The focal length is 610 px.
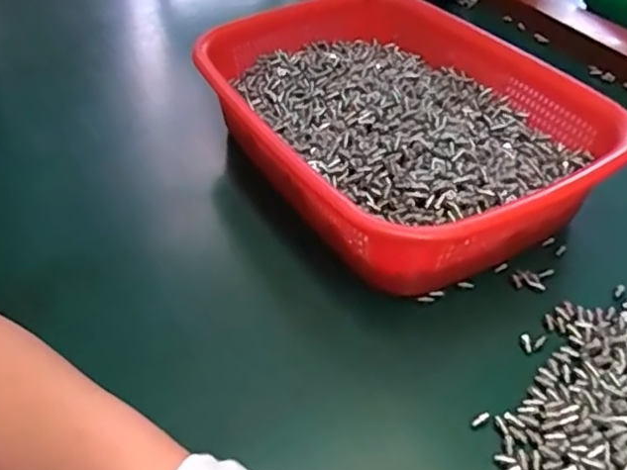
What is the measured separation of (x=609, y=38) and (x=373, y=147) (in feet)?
1.038

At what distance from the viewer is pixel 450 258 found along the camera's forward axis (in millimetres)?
354

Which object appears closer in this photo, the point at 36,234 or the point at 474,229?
the point at 474,229

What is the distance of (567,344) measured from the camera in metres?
0.354

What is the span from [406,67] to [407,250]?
0.201 meters

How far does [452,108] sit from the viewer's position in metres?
0.446

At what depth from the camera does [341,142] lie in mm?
416

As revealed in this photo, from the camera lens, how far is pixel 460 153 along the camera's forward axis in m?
0.407

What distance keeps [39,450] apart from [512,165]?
1.036 ft

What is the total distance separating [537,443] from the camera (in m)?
0.312

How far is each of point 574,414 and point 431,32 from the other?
1.089 ft

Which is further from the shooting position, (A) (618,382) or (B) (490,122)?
(B) (490,122)

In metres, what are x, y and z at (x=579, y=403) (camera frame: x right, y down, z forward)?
(0.133, 0.084, 0.327)

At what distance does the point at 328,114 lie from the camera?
44.1cm

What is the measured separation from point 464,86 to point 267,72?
15.3 cm

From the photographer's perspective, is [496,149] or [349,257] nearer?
[349,257]

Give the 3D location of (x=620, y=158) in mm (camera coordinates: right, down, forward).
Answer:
(173, -44, 364)

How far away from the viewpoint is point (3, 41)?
0.664m

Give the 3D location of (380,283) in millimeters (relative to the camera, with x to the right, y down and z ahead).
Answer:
(40, 29, 379)

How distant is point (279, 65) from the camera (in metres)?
0.497

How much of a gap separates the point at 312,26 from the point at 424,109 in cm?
15.1

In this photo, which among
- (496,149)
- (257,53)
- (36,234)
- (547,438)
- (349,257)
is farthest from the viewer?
(36,234)

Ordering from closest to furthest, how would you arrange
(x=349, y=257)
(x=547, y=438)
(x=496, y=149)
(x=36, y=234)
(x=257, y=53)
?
(x=547, y=438) < (x=349, y=257) < (x=496, y=149) < (x=257, y=53) < (x=36, y=234)
